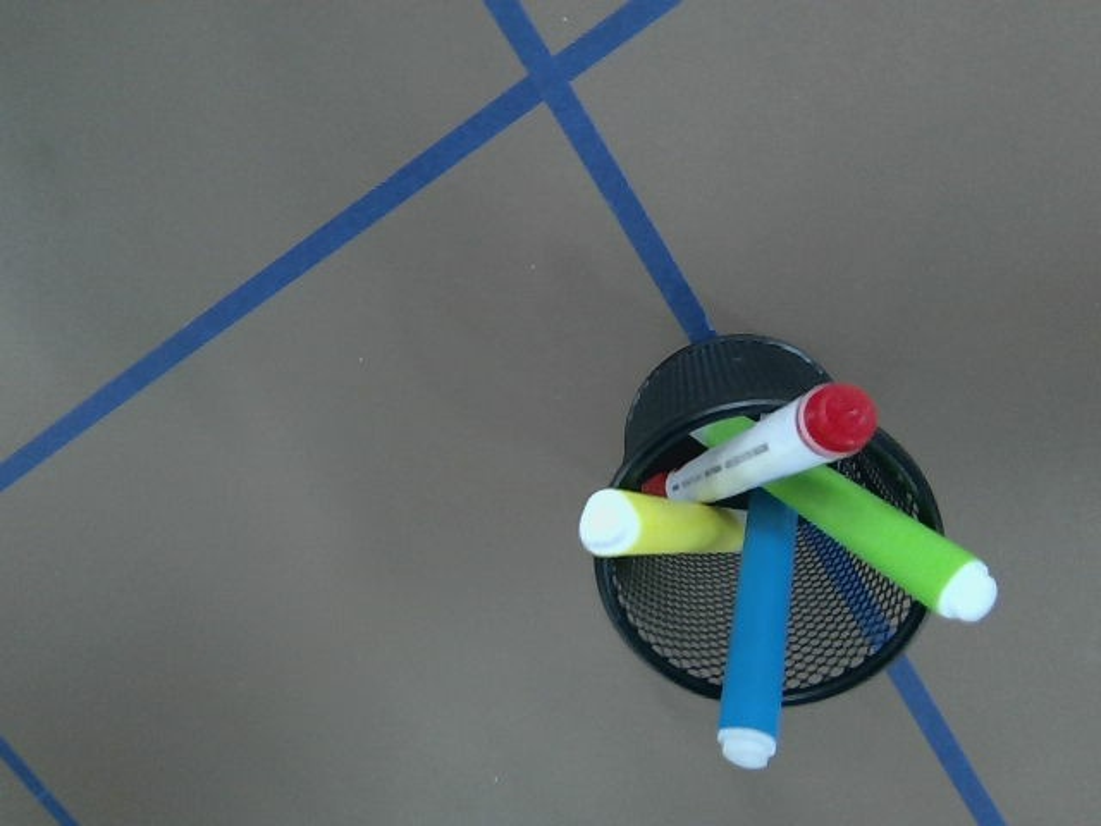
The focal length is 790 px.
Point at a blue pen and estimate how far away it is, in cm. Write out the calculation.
Pixel: (759, 628)
Endpoints: (744, 766), (773, 497)
Span in pixels = √((773 - 744)² + (766 - 497)²) = 271 px
Actual span ≈ 7.7 cm
Depth = focal length × actual span / span in pixels = 790 × 7.7 / 271 = 22.4 cm
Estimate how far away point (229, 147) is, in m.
0.29
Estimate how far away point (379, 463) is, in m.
0.32
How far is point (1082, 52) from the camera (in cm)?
24.9
